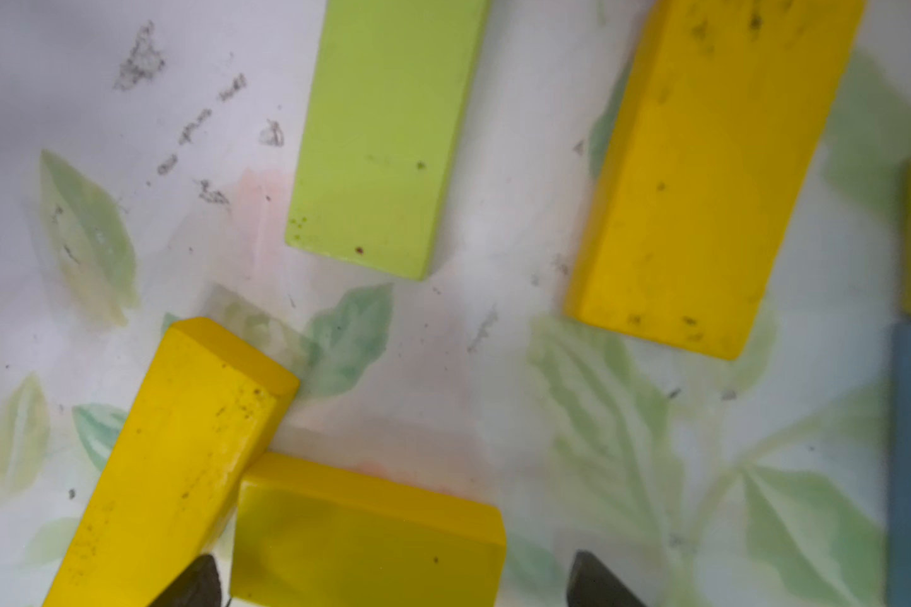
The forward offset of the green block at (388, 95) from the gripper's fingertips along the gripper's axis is 2.7 centimeters.
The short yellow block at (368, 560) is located 0.6 centimeters from the end effector's fingertips.
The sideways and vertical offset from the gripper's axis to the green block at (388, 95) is 0.2 centimeters left and 8.8 centimeters up.
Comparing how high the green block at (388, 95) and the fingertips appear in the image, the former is higher.
